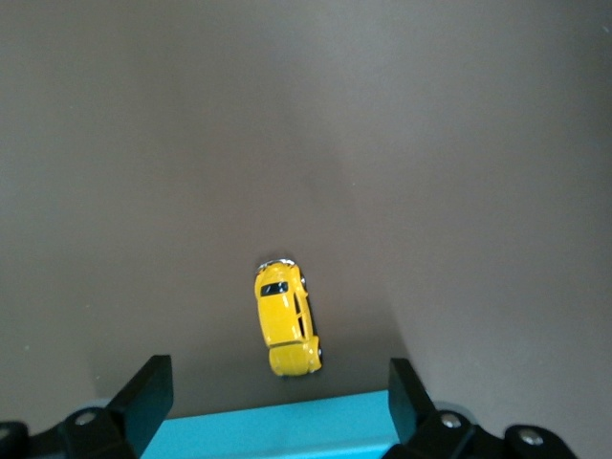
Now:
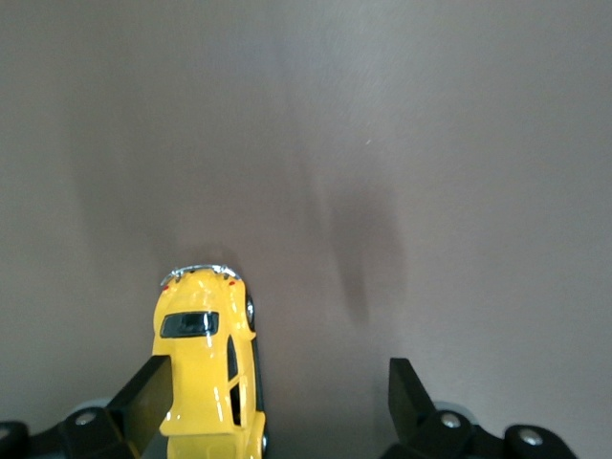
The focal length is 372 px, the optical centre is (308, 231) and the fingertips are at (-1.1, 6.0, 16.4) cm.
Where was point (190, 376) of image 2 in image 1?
[276, 315]
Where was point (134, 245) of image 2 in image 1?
[238, 254]
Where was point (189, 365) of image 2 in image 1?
[275, 309]
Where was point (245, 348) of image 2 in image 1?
[303, 299]
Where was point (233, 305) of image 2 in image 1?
[294, 278]
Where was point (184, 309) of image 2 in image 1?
[270, 282]
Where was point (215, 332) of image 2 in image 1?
[287, 291]
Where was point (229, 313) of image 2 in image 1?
[293, 282]
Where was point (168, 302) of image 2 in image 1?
[261, 280]
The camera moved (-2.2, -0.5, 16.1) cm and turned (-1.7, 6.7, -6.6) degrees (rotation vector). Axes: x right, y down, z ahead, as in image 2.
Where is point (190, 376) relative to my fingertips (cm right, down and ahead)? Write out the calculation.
In image 1: (276, 315)
Lens distortion: small
Corrected for the turn = (276, 315) rotated by (1.7, -6.7, 6.6) degrees = (223, 298)
Shift in y = 298 - 376 = -78 px
Pixels from centre = 298 - 231 = 67 px
Depth = (focal length * move down - pixels from centre * move ahead) / shift = (372 * (-0.5) - 67 * 16.1) / (-78) = (-186 - 1078.7) / (-78) = -1264.7 / (-78) = 16.2 cm
Right of the camera = (x - centre x) * depth / focal length = (190 - 308) * 16.2 / 372 = -5.1 cm
Down from the camera = (y - centre y) * depth / focal length = (376 - 231) * 16.2 / 372 = 6.3 cm
Offset = (right, down, depth) - fingertips = (-5.1, 6.3, 16.2) - (-1.1, 6.0, 16.4) = (-4.0, 0.3, -0.2) cm
Would the fingertips close on that exact spot? maybe
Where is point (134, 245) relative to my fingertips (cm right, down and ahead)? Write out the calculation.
In image 1: (238, 254)
Lens distortion: small
Corrected for the turn = (238, 254) rotated by (1.7, -6.7, 6.6) degrees = (190, 232)
Shift in x = 190 - 134 = 56 px
Pixels from centre = 190 - 308 = -118 px
Depth = (focal length * move right - pixels from centre * move ahead) / shift = (372 * (-2.2) - (-118) * 16.1) / 56 = (-818.4 - (-1899.8)) / 56 = 1081.4 / 56 = 19.3 cm
Right of the camera = (x - centre x) * depth / focal length = (134 - 308) * 19.3 / 372 = -9.0 cm
Down from the camera = (y - centre y) * depth / focal length = (245 - 231) * 19.3 / 372 = 0.7 cm
Offset = (right, down, depth) - fingertips = (-9.0, 0.7, 19.3) - (-1.1, 6.0, 16.4) = (-7.9, -5.3, 2.9) cm
Would the fingertips close on that exact spot? no
